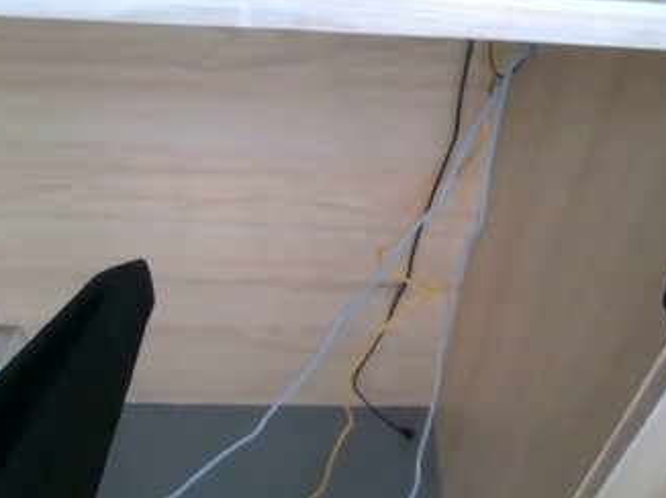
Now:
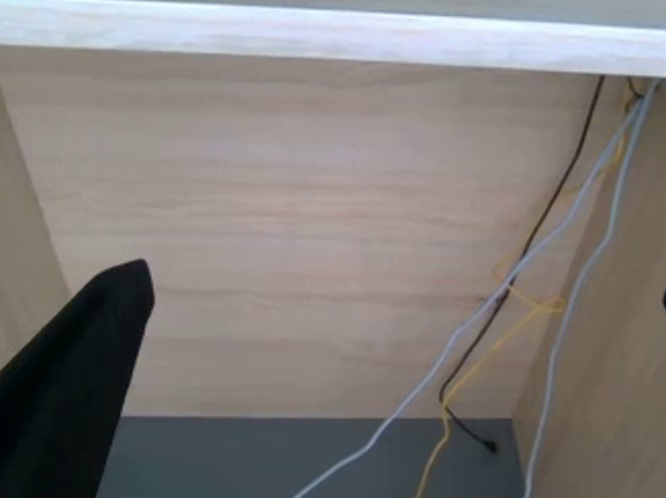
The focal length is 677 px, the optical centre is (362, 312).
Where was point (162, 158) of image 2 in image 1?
[41, 140]
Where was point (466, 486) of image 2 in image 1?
[377, 474]
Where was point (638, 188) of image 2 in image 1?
[507, 171]
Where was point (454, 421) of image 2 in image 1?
[367, 408]
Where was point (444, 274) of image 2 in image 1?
[340, 259]
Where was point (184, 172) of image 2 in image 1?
[66, 154]
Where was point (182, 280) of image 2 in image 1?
[78, 265]
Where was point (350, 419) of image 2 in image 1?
[266, 405]
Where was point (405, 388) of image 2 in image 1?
[320, 375]
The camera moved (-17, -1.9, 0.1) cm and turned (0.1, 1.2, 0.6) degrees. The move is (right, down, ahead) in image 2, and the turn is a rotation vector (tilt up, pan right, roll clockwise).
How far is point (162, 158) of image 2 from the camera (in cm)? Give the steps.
Match in image 1: (41, 140)
Lens distortion: small
Without the rotation = (41, 140) rotated by (-0.1, -1.2, -0.6) degrees = (22, 143)
Shift in x = 22 - 162 = -140 px
Pixels from centre = 22 - 362 = -340 px
Depth = (focal length × move right - pixels from centre × move ahead) / shift = (677 × (-17) - (-340) × 0.1) / (-140) = (-11509 - (-34)) / (-140) = -11475 / (-140) = 82.0 cm
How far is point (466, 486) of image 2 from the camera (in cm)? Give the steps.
Match in image 1: (377, 474)
Lens distortion: small
Without the rotation = (377, 474) rotated by (-0.1, -1.2, -0.6) degrees = (365, 475)
Shift in x = 365 - 466 = -101 px
Pixels from centre = 365 - 362 = 3 px
Depth = (focal length × move right - pixels from centre × move ahead) / shift = (677 × (-17) - 3 × 0.1) / (-101) = (-11509 - 0.3) / (-101) = -11509.3 / (-101) = 114.0 cm
